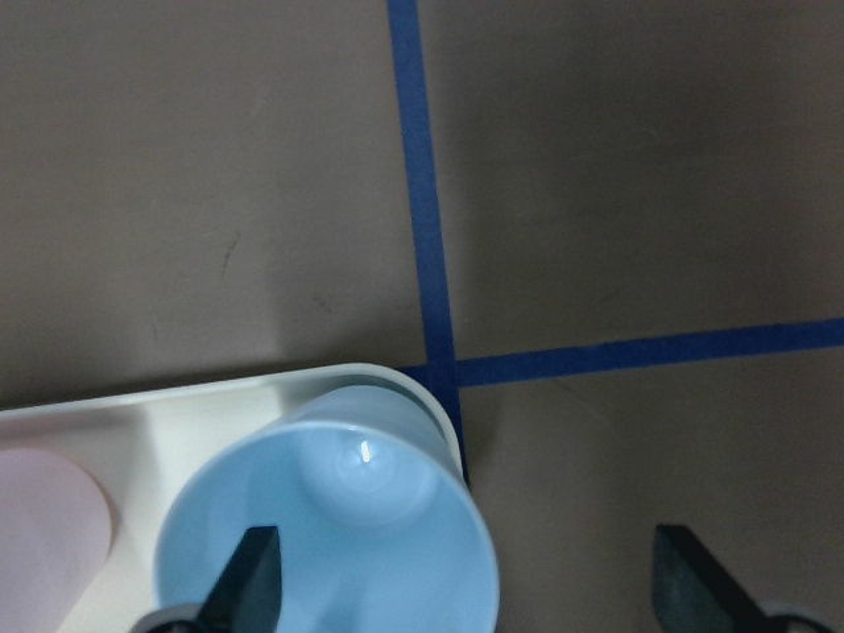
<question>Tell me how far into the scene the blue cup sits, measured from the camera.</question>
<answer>21.7 cm</answer>
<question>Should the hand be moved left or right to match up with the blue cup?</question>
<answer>left</answer>
